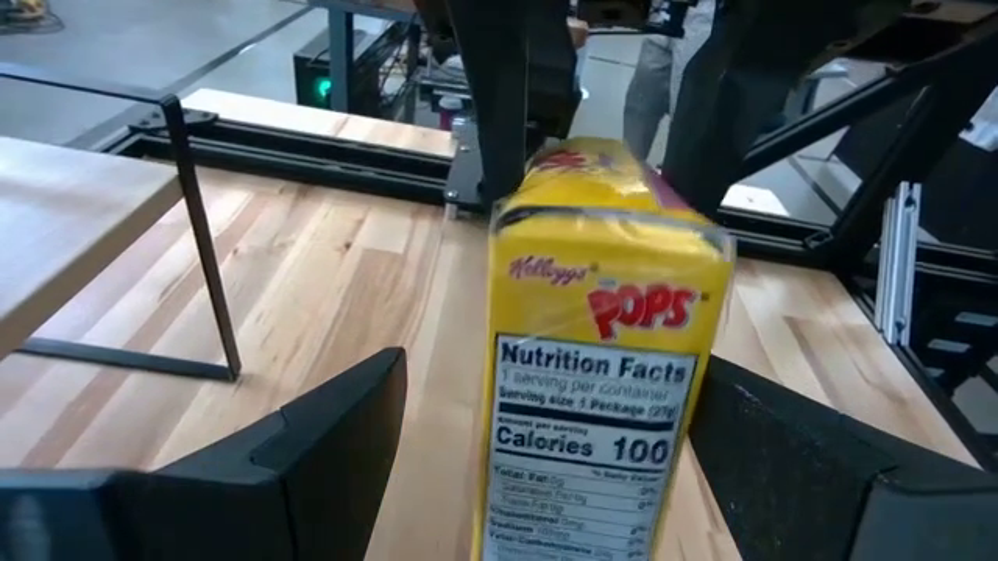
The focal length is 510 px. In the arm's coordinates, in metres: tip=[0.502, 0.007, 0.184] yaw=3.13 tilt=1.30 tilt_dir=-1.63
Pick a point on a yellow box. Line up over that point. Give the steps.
Yellow box: at (612, 264)
Going straight down, the gripper lands at: (549, 372)
Offset right in the picture ≈ 0.003 m
Offset up in the picture ≈ -0.009 m, ignoring height (the point only appears above the landing spot because of the viewpoint)
Picture right, in the arm's axes = (cos(yaw), sin(yaw)) = (cos(3.13), sin(3.13)) = (-1.000, 0.012)
Picture up, in the arm's axes = (-sin(yaw), cos(yaw)) = (-0.012, -1.000)
Move = offset right · picture right + offset up · picture up = 0.003 · (-1.000, 0.012) + (-0.009) · (-0.012, -1.000) = (-0.003, 0.009) m
Target = tip + move = (0.502, 0.007) + (-0.003, 0.009) = (0.499, 0.016) m
Distance to move = √((-0.003)² + 0.009²) = 0.009 m
Lined up already (within 0.02 m)? 0.009 < 0.02, so yes
